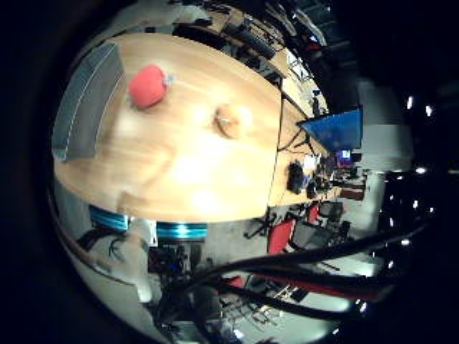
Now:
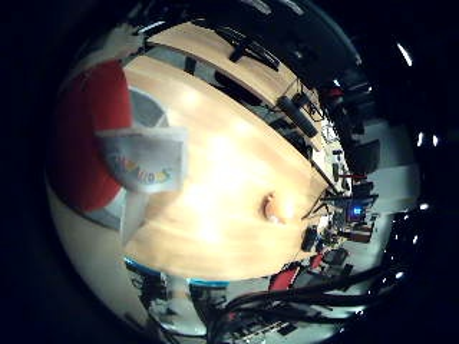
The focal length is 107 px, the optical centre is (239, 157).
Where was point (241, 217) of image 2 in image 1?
[190, 129]
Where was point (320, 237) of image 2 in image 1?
[309, 179]
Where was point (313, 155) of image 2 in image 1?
[283, 85]
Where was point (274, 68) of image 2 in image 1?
[226, 12]
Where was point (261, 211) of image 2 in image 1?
[216, 124]
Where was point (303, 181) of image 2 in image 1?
[270, 104]
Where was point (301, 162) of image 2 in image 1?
[264, 85]
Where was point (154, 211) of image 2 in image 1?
[105, 134]
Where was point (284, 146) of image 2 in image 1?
[240, 67]
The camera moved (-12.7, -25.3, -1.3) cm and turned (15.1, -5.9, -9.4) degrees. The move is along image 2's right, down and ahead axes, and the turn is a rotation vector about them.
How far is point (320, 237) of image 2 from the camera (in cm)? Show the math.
In image 1: (309, 179)
Lens distortion: too large to triangulate
Depth ≈ 73.2 cm
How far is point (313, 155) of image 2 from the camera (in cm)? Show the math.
In image 1: (283, 85)
Lens distortion: too large to triangulate
Depth ≈ 74.7 cm
